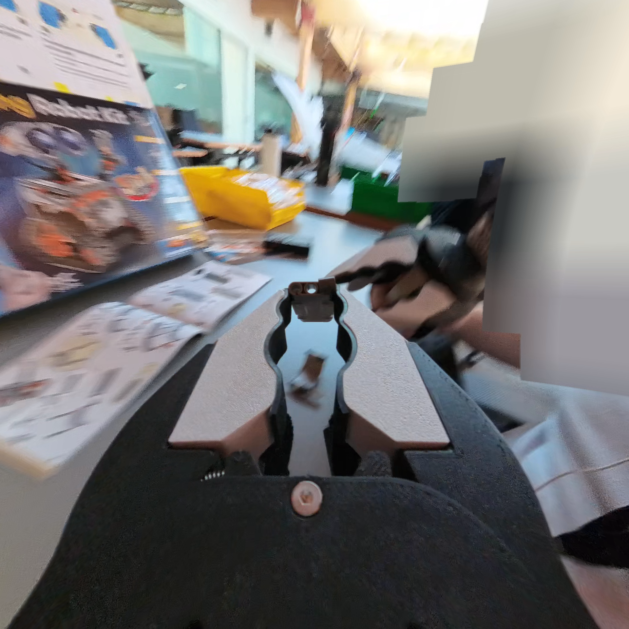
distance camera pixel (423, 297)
8.3 inches
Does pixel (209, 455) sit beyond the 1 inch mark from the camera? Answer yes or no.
Yes
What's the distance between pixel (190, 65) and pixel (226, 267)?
249.7 inches
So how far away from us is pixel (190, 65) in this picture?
183.6 inches
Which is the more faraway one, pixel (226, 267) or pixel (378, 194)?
Pixel (378, 194)
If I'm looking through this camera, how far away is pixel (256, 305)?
15.8 inches
